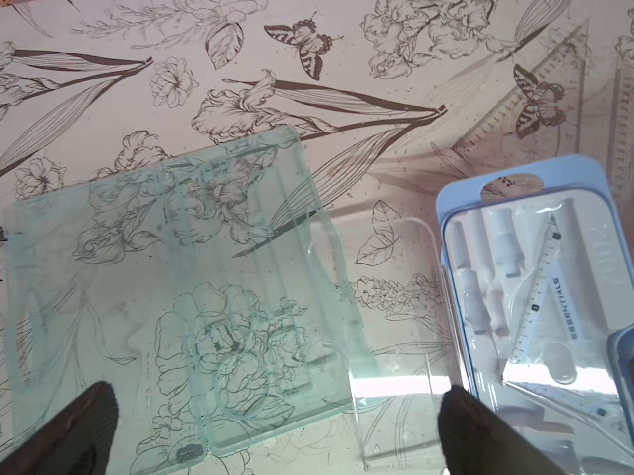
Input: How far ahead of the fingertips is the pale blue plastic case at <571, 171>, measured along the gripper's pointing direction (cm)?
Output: Around 16.1 centimeters
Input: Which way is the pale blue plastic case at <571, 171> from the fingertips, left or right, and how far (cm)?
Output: Right 20.9 centimeters
